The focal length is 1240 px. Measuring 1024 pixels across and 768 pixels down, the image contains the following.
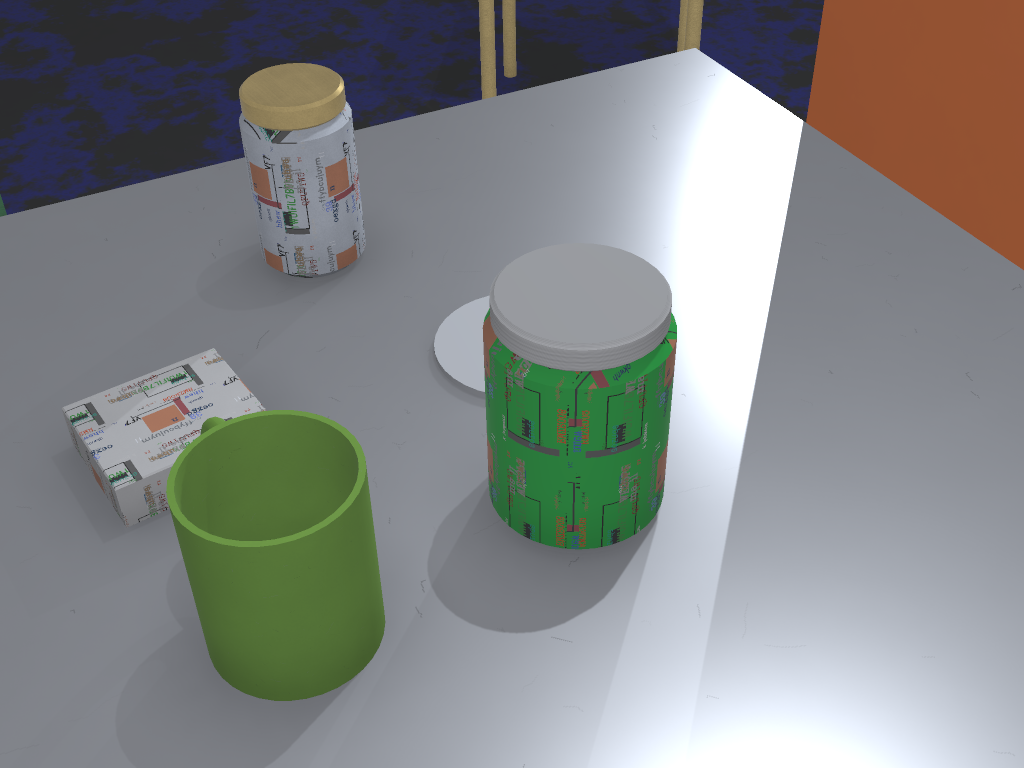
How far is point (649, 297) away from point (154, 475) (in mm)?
255

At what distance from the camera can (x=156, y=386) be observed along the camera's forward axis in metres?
0.650

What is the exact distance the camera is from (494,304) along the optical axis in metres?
0.537

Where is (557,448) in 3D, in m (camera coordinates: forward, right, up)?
(0.545, 0.020, -0.028)

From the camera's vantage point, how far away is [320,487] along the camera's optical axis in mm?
550

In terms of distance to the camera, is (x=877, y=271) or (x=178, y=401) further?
(x=877, y=271)

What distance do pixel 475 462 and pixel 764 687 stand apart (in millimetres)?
191

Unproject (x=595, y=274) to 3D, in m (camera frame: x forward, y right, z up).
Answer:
(0.552, 0.037, 0.049)

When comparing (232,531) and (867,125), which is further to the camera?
(867,125)

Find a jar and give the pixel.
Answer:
[578,393]

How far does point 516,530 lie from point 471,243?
26.4 cm

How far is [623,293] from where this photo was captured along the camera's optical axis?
541 mm

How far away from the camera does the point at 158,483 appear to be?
604mm

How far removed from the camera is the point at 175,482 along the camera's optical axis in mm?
497

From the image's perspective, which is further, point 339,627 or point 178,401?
point 178,401

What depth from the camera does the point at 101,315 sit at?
746 mm

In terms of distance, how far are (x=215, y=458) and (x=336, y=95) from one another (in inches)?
10.71

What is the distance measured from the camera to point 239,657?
1.688 feet
